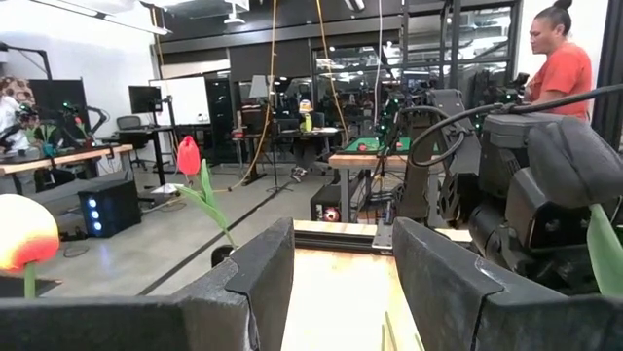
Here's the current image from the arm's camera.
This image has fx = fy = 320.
For the flower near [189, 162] to end up at the broad green leaf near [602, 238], does it shift right or left?

Right.

To put the broad green leaf at the flower, which way in the frame must it move? Answer with up or down.

Up.

Which is true of the broad green leaf compared with the flower: it is farther from the camera, or it is closer to the camera?

Closer.

